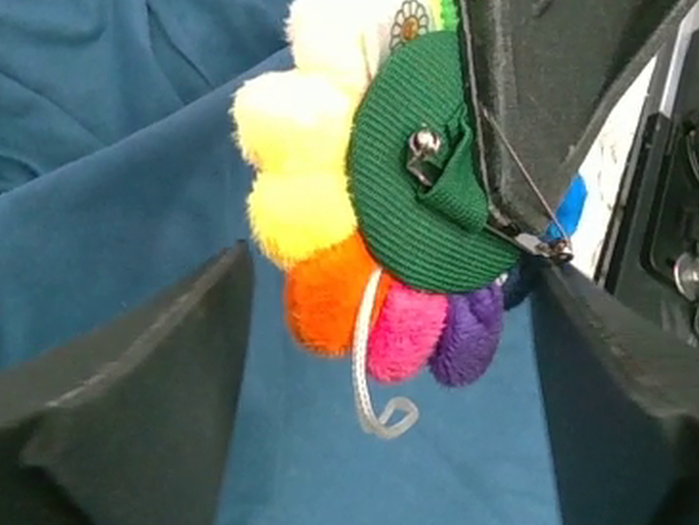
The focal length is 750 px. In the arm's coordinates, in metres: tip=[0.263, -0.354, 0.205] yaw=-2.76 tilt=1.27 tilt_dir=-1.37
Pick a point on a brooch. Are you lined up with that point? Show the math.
Brooch: pixel (380, 182)
Going straight down, the gripper lands at: (389, 267)
Error right in the picture ≈ -0.021 m
Error up in the picture ≈ 0.003 m
Picture right, in the arm's axes = (cos(yaw), sin(yaw)) = (cos(-2.76), sin(-2.76)) = (-0.928, -0.372)
Picture up, in the arm's axes = (-sin(yaw), cos(yaw)) = (0.372, -0.928)
Move = error right × picture right + error up × picture up = -0.021 × (-0.928, -0.372) + 0.003 × (0.372, -0.928) = (0.021, 0.005) m
New position = tip + move = (0.263, -0.354) + (0.021, 0.005) = (0.284, -0.349) m
Distance to move = √(0.021² + 0.005²) = 0.022 m
Lined up (within 0.02 m)? 0.022 ≥ 0.02, so no
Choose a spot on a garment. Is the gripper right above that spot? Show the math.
Garment: pixel (35, 87)
Going straight down, the gripper lands at: (389, 267)
Error right in the picture ≈ -0.068 m
Error up in the picture ≈ 0.099 m
Picture right, in the arm's axes = (cos(yaw), sin(yaw)) = (cos(-2.76), sin(-2.76)) = (-0.928, -0.372)
Picture up, in the arm's axes = (-sin(yaw), cos(yaw)) = (0.372, -0.928)
Move = error right × picture right + error up × picture up = -0.068 × (-0.928, -0.372) + 0.099 × (0.372, -0.928) = (0.100, -0.067) m
New position = tip + move = (0.263, -0.354) + (0.100, -0.067) = (0.363, -0.421) m
Distance to move = √(0.100² + (-0.067)²) = 0.120 m
Lined up (within 0.02 m)? 0.120 ≥ 0.02, so no
